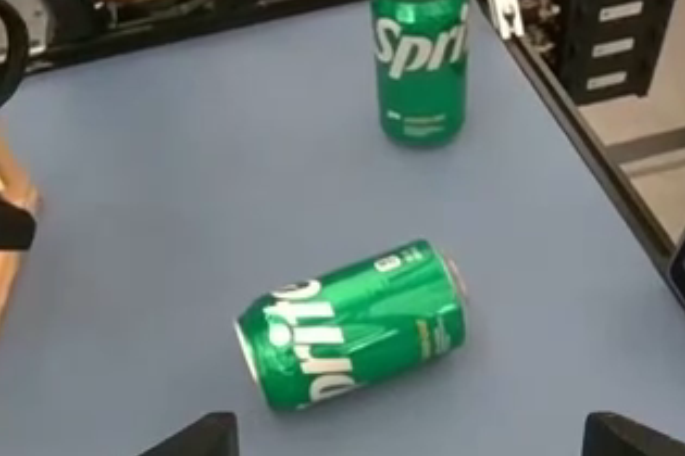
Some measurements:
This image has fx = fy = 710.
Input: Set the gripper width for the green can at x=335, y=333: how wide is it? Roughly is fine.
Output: About 64 mm.
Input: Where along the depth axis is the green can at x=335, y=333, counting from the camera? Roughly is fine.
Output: About 368 mm.
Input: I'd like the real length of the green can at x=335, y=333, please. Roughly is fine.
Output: About 121 mm.
